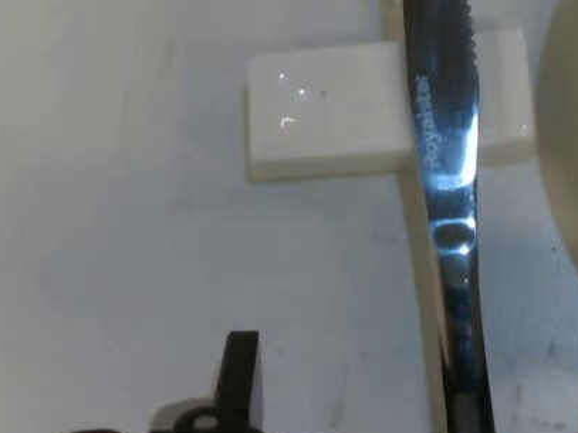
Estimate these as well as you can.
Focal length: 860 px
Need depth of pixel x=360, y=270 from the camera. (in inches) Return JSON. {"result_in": 9.3}
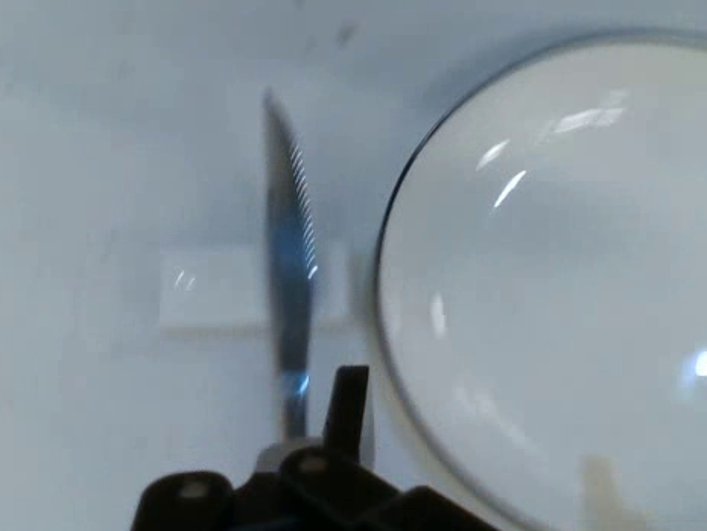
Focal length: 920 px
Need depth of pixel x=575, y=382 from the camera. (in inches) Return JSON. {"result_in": 12.9}
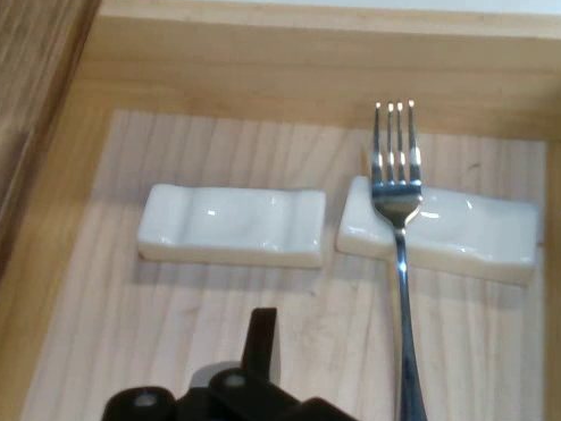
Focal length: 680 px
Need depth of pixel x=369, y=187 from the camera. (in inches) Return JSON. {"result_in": 15.1}
